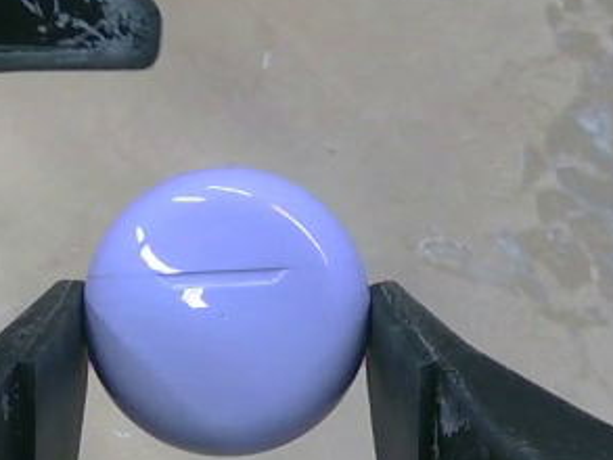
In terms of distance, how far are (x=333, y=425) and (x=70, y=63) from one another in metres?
0.170

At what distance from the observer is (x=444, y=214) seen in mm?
320

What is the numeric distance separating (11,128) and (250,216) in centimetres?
22.5

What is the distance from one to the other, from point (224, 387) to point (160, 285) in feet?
0.063

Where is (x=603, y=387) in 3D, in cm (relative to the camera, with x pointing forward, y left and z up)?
(29.2, -10.1, -5.4)

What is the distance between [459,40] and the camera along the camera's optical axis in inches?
14.28

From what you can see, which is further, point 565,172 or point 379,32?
point 379,32

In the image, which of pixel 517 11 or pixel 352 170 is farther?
pixel 517 11

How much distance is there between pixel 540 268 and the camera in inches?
12.28

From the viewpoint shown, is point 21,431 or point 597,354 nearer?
point 21,431

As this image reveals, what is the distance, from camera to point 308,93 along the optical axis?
34.4 cm

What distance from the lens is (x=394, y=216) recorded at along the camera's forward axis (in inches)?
12.54

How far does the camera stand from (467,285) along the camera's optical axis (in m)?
0.307

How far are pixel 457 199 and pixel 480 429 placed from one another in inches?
9.66

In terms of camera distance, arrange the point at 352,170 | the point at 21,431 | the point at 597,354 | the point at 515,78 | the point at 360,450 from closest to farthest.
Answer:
1. the point at 21,431
2. the point at 360,450
3. the point at 597,354
4. the point at 352,170
5. the point at 515,78

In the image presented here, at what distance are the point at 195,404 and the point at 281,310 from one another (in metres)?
0.020

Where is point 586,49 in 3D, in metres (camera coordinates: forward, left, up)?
(0.364, -0.121, 0.078)

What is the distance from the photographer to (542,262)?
31.3 centimetres

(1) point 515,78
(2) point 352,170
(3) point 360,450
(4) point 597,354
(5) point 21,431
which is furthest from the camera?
(1) point 515,78

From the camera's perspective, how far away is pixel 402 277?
0.307 metres

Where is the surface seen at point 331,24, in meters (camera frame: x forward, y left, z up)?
(0.363, -0.011, 0.091)

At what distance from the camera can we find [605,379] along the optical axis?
11.54 inches

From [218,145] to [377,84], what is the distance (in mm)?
73
